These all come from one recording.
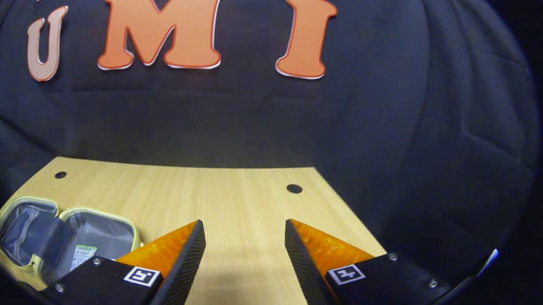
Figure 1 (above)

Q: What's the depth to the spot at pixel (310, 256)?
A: 3.9 inches
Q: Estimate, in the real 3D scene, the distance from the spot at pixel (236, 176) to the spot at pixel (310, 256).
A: 22.4 inches
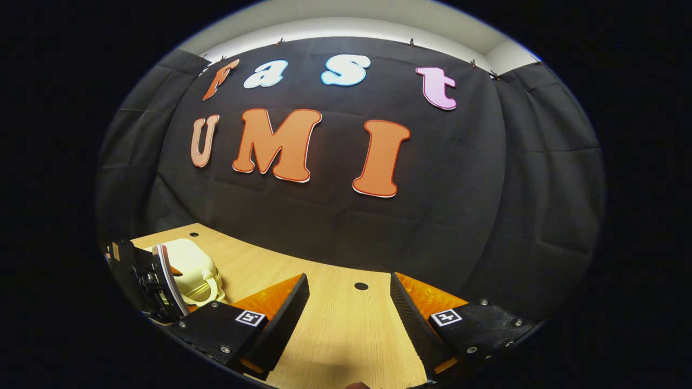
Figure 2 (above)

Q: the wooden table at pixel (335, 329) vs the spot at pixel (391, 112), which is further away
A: the spot at pixel (391, 112)
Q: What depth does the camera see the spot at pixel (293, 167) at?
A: 23.2 inches
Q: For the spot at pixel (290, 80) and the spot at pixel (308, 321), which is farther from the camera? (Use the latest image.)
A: the spot at pixel (290, 80)
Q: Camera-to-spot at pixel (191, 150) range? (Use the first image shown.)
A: 23.3 inches
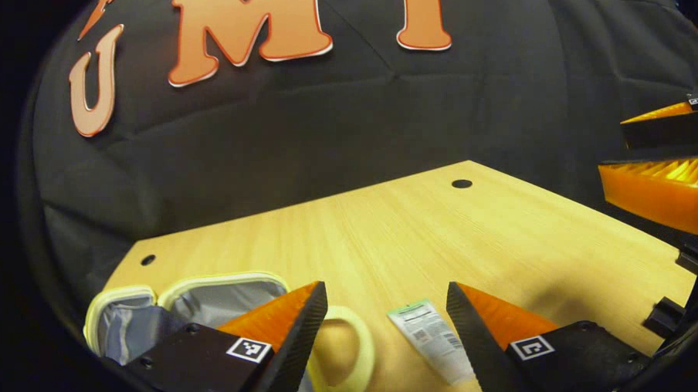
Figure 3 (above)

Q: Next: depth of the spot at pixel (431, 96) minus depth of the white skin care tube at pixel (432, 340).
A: 13.8 inches
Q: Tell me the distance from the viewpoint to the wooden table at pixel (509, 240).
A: 14.1 inches
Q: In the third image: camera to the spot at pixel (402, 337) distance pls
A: 9.8 inches
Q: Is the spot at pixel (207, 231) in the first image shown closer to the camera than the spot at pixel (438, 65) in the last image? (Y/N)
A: Y
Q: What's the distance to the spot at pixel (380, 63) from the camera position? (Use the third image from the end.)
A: 21.6 inches
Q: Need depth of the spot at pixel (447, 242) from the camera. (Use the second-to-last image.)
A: 24.0 inches
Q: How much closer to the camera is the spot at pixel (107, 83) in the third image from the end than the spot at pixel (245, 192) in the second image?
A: 9.6 inches
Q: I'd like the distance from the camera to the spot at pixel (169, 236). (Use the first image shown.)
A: 4.4 inches
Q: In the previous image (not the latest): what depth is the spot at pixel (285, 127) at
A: 21.8 inches
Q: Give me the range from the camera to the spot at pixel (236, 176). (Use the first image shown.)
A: 25.6 inches
